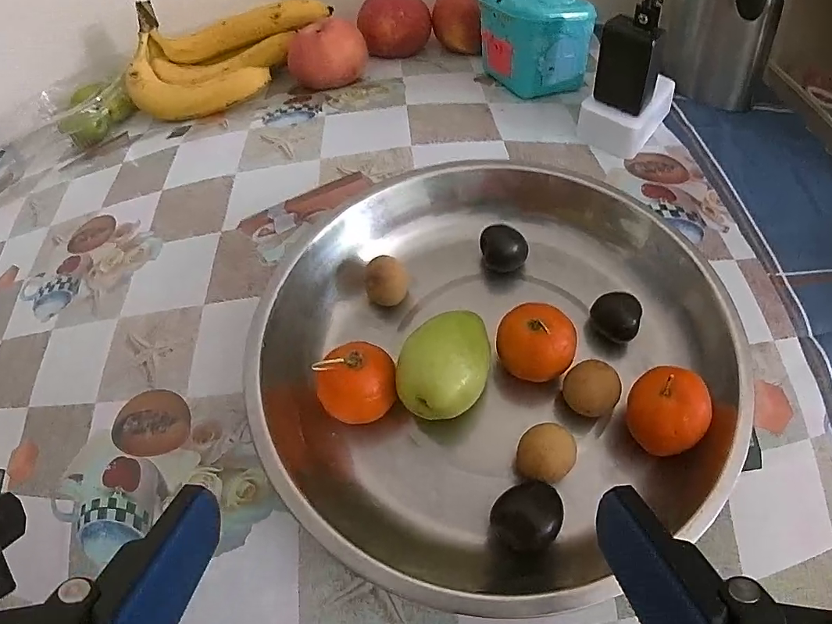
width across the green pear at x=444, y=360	39mm
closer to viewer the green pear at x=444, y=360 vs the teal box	the green pear
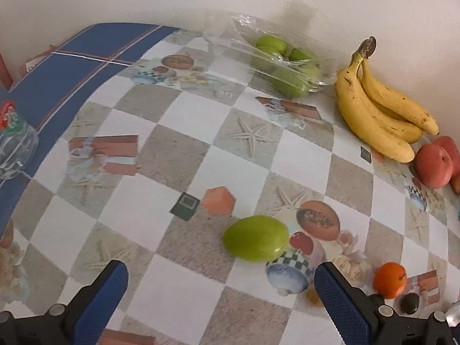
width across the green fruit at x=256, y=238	37mm
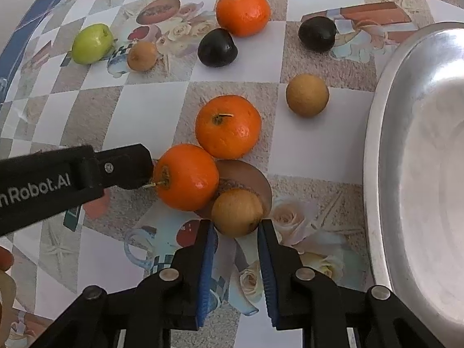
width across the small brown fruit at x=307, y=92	25mm
